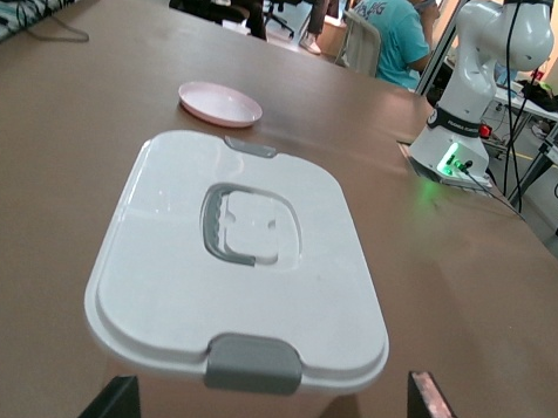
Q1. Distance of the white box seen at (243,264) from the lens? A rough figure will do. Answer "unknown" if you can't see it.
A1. Around 38 centimeters.

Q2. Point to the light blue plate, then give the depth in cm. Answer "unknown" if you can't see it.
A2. unknown

